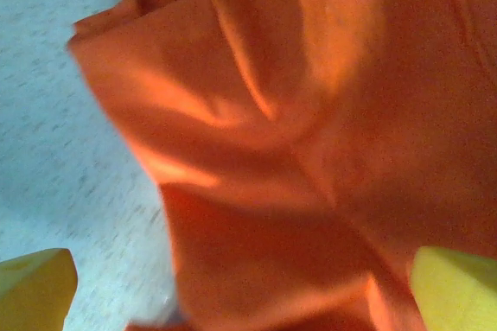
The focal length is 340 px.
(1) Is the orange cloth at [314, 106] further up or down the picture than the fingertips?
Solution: Up
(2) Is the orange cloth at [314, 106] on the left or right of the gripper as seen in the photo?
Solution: right
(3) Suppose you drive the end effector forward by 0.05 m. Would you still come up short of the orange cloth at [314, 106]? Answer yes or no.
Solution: Yes
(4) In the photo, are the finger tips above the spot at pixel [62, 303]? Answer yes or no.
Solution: Yes
